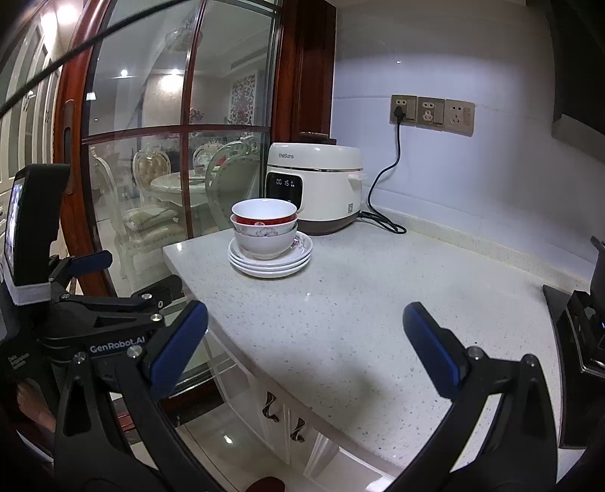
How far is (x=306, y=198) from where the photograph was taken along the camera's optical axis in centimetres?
49.4

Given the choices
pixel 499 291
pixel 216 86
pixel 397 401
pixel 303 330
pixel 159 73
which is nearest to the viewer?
pixel 397 401

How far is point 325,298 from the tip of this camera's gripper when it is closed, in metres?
0.220

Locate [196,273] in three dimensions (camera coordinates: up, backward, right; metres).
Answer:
(-0.056, -0.380, -0.189)

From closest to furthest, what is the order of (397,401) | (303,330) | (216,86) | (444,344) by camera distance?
(444,344) < (397,401) < (303,330) < (216,86)

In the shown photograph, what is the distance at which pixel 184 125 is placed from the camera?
1.700 ft

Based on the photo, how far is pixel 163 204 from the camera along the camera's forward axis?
56.4cm

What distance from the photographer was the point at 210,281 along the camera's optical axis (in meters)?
0.363

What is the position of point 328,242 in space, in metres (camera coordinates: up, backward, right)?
(-0.004, -0.509, 0.056)

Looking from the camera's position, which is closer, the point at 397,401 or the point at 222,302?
the point at 397,401

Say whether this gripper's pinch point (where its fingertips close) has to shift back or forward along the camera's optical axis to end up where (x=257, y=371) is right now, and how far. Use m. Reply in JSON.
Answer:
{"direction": "forward", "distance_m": 0.102}

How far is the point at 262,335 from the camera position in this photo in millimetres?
267

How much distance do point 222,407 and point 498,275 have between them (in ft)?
3.553

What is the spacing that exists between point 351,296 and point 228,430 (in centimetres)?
84.2

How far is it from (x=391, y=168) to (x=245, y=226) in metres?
0.475

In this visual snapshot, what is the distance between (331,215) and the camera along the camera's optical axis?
516mm

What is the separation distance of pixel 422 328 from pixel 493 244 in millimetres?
558

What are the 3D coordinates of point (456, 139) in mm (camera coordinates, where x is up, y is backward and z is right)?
(261, -463, 391)

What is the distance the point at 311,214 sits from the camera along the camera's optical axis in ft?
1.653

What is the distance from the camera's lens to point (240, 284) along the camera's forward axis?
36.1cm

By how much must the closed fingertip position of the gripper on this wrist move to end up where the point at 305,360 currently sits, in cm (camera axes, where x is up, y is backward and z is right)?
(-9.6, -10.7, 0.1)

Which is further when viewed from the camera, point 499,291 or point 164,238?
point 164,238

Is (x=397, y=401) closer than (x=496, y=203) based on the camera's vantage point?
Yes

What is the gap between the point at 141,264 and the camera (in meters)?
0.556

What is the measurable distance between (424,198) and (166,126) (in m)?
0.726

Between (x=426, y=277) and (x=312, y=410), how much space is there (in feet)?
0.998

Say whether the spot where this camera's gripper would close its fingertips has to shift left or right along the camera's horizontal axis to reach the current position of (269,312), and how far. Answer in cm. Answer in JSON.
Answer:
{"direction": "left", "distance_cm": 4.7}
